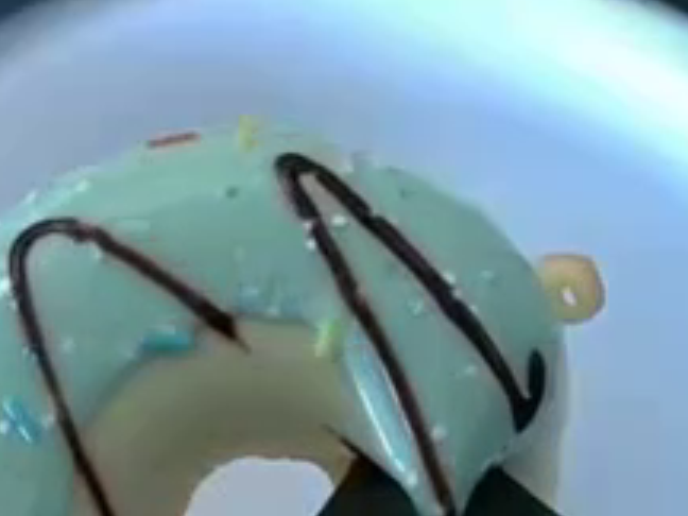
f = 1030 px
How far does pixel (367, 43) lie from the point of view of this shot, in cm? Maybe 15.6 centimeters.
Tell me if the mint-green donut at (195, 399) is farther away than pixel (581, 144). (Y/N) N
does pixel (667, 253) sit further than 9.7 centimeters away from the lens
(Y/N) Y
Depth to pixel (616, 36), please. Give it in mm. Pixel (616, 36) sits about 154 millimeters away.
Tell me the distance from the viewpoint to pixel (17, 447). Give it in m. The camera is 0.098 meters from pixel (17, 447).
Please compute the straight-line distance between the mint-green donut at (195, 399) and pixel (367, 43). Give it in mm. My estimate is 73 millimeters.
